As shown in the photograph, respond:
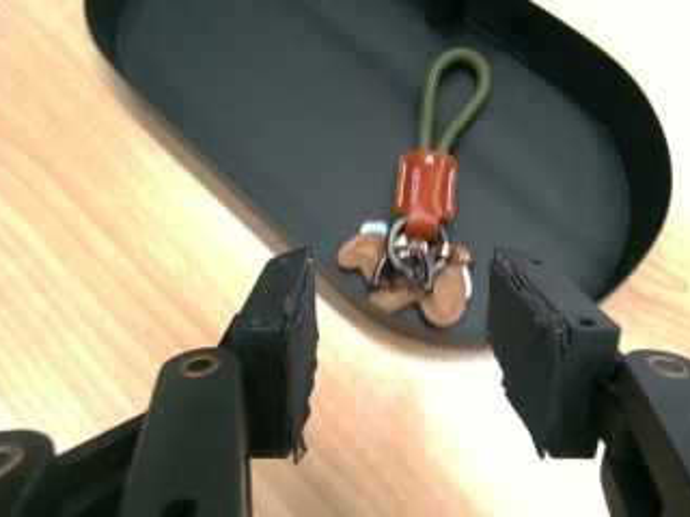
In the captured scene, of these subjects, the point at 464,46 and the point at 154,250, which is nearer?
the point at 154,250

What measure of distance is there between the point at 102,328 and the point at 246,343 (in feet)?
0.52

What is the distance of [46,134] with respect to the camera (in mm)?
241

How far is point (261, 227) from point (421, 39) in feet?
0.43

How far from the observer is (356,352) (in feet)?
0.63

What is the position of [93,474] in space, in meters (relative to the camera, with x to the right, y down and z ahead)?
(-0.032, 0.028, 0.061)

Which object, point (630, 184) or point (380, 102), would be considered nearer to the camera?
point (630, 184)

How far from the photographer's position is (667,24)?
0.24m

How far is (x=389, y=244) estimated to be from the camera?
0.20 meters

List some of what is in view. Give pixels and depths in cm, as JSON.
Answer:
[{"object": "black oval tray", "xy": [264, 106], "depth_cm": 23.7}, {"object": "keychain", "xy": [417, 231], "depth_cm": 19.6}]

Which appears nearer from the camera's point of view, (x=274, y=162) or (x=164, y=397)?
(x=164, y=397)

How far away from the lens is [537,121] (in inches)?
8.69

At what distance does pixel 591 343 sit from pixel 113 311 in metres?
0.20

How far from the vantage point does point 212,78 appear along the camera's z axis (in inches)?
9.68

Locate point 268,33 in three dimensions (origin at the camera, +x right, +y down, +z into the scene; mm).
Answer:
(-41, -121, 253)

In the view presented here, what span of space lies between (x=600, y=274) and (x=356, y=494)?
0.438 ft

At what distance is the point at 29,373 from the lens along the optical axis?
20.0cm

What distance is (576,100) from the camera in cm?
22.0
